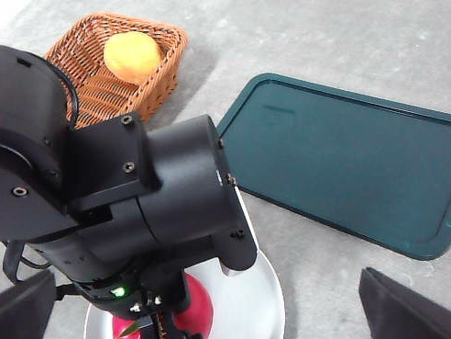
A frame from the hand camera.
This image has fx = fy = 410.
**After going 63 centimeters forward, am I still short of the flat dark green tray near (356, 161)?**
Nope

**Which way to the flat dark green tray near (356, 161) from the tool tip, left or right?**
Right

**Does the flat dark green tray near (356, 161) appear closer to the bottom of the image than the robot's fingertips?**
Nope

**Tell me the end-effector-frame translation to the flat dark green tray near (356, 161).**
Right: 15.3 centimeters, down: 6.2 centimeters, forward: 30.2 centimeters

